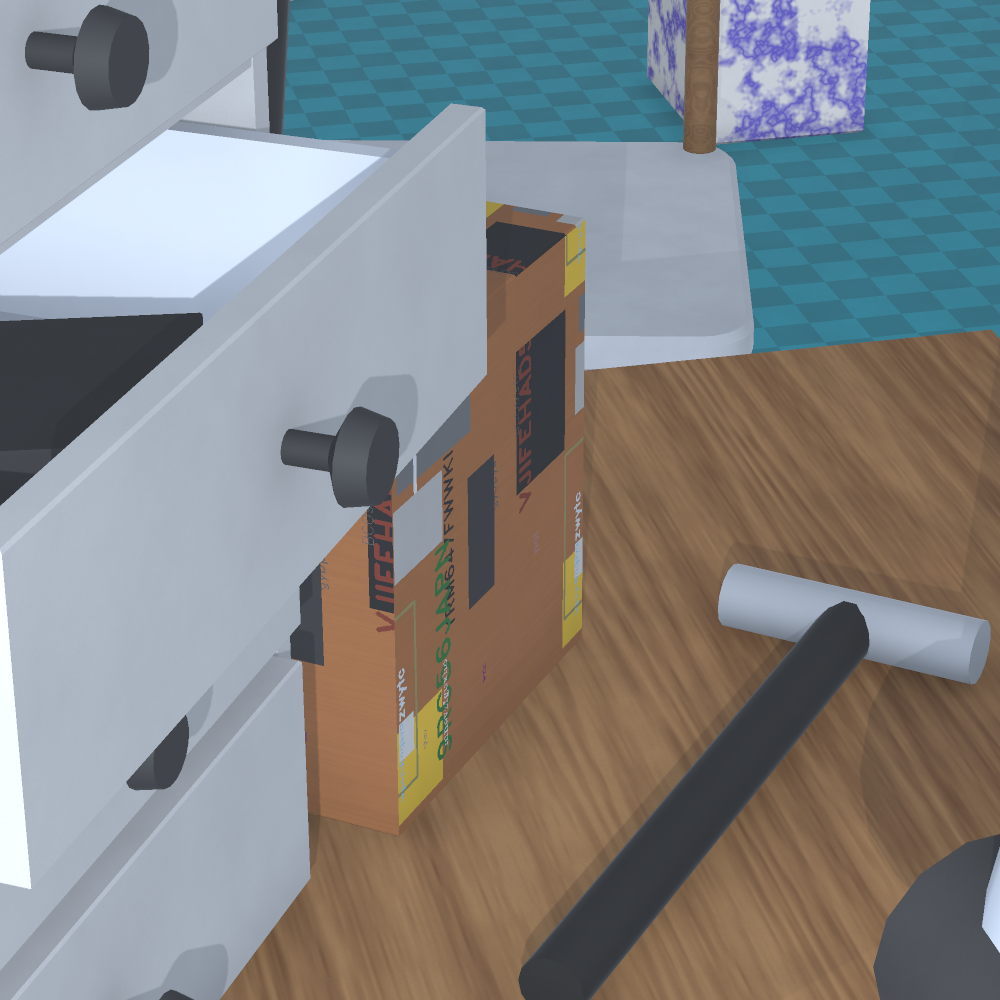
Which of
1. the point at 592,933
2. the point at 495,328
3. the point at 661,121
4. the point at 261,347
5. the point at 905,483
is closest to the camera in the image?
the point at 261,347

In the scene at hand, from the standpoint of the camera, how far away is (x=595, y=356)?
2.256m

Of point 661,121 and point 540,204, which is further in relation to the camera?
point 661,121

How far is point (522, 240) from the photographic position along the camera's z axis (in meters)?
1.177

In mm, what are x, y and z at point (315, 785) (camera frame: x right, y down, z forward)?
(-70, 108, 1157)

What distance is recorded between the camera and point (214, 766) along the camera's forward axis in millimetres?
1003

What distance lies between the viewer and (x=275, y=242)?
38.64 inches

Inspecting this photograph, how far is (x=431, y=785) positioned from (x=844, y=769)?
16.2 centimetres

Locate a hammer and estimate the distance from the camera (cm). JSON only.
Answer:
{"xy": [746, 753], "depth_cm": 115.8}

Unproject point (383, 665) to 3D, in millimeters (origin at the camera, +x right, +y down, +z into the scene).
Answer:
(-43, 60, 1118)

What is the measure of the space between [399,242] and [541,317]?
0.287 m

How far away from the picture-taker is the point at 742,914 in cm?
110.5

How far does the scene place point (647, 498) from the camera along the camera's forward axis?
55.08 inches

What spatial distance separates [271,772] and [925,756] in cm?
28.7

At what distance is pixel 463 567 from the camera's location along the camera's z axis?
1.155 meters

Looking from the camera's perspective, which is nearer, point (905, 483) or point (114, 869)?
point (114, 869)

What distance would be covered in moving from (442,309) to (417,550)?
0.633ft

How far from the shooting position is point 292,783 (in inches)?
42.23
